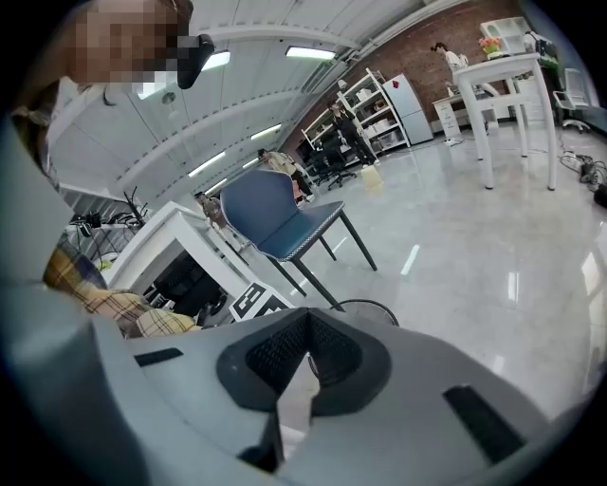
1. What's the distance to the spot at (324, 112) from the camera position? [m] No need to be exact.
Around 3.29 m
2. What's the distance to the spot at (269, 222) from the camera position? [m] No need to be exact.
Around 0.81 m
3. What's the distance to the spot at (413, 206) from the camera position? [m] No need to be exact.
Around 0.97 m
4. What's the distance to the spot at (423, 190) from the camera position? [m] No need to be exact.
Around 1.04 m
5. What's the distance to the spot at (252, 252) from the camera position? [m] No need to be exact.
Around 2.52 m
